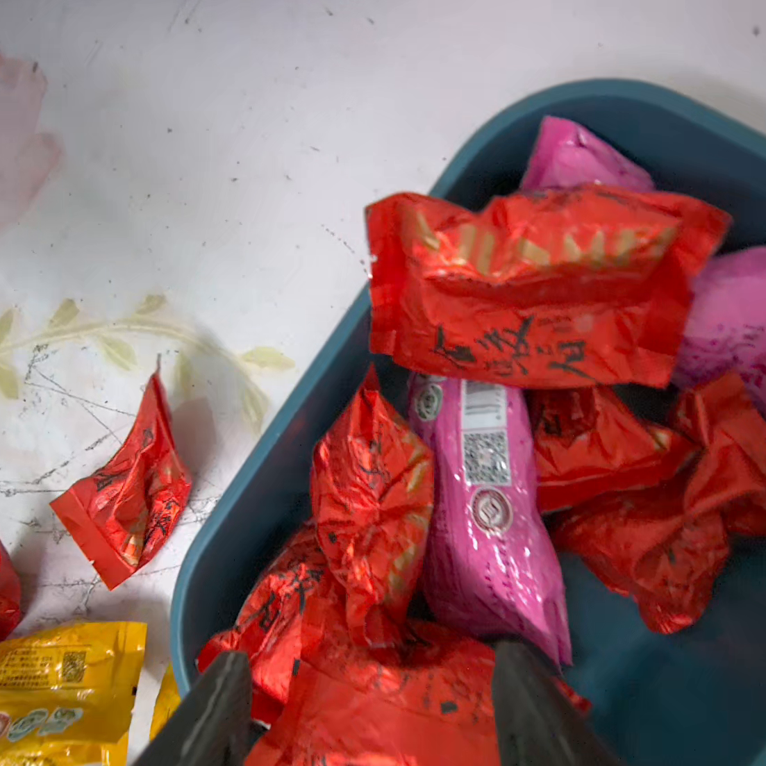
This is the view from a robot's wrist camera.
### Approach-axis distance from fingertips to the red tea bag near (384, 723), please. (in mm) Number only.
18

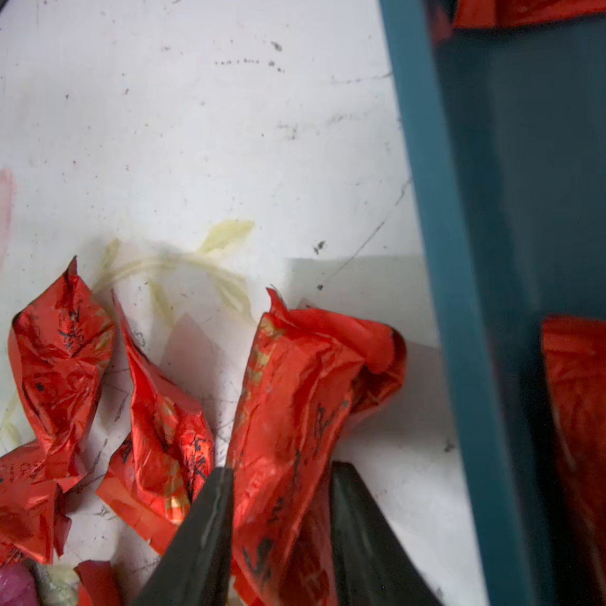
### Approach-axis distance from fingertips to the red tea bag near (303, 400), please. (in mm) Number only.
11

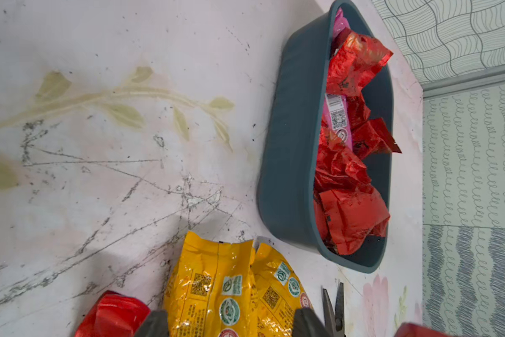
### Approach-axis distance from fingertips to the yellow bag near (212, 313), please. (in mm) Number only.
64

